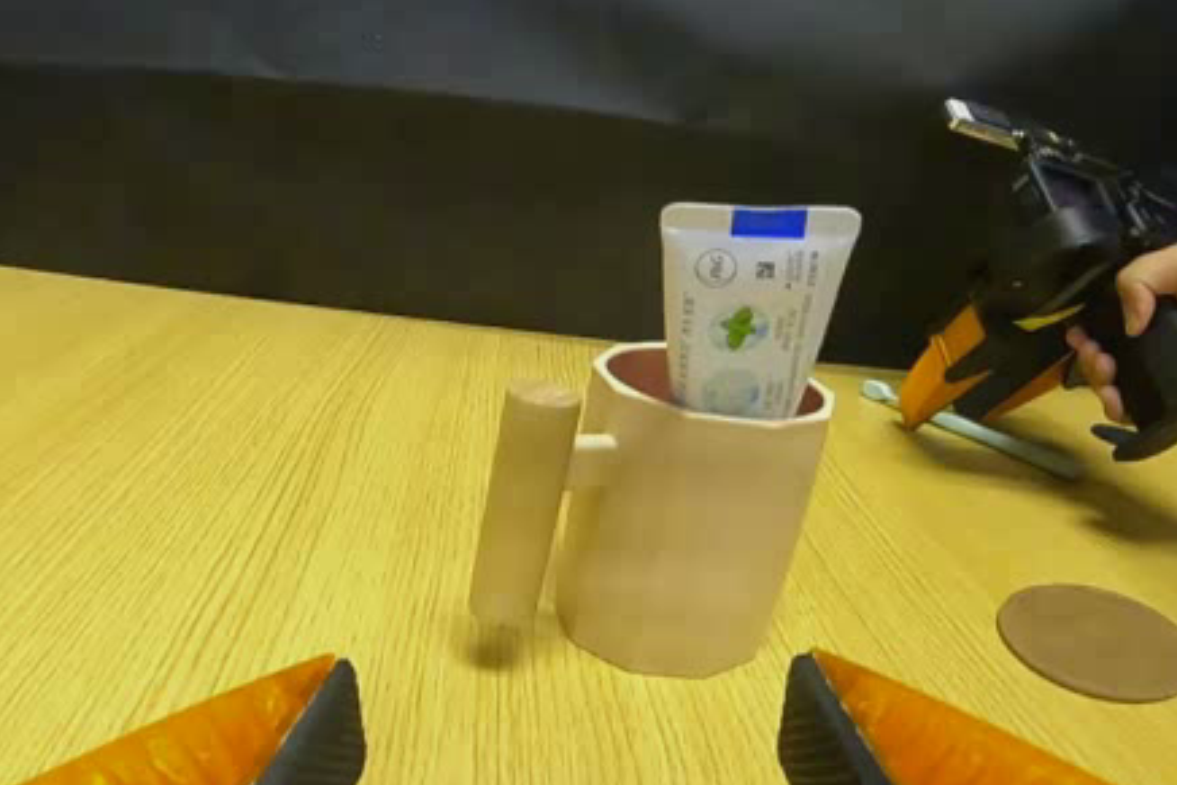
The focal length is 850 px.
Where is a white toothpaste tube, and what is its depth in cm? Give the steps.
Location: (749, 254)
Opposite edges: (669, 309), (830, 312)
Size in pixels = sqrt((830 - 669)**2 + (312 - 309)**2) = 161 px
Physical size ~ 4.0 cm
Depth = focal length * physical size / size in pixels = 850 * 4.0 / 161 = 21.1 cm
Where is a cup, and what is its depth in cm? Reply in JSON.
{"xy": [689, 484], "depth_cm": 21.7}
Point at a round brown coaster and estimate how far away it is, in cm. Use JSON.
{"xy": [1097, 640], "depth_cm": 26.5}
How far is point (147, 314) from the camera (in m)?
0.474
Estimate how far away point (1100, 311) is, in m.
0.374
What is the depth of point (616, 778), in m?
0.184
